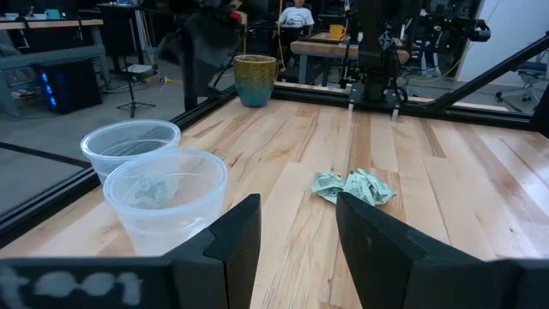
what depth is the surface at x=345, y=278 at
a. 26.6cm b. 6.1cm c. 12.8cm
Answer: a
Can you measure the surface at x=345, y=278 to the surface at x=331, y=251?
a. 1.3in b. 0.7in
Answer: a
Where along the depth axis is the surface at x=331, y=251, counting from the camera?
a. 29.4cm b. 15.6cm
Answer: a
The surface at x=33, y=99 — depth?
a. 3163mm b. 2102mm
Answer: a
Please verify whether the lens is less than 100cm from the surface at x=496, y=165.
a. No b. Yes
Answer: b
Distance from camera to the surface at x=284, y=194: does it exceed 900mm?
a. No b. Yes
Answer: a
